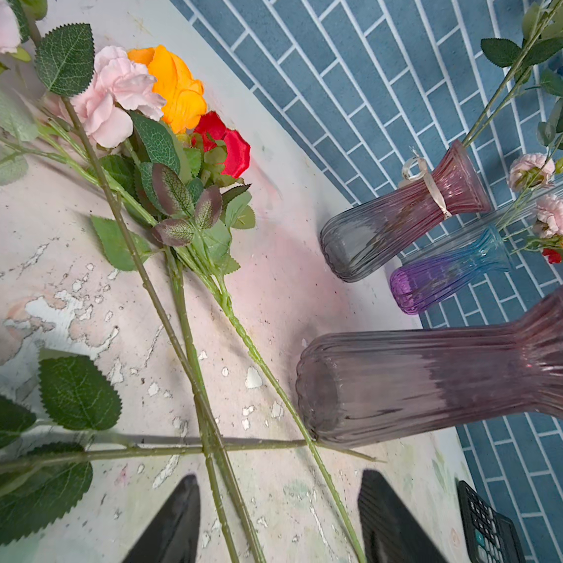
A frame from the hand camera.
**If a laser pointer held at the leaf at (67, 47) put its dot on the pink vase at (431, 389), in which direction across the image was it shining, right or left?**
right

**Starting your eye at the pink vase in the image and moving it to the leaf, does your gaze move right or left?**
left

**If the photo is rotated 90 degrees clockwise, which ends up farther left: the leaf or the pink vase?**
the pink vase

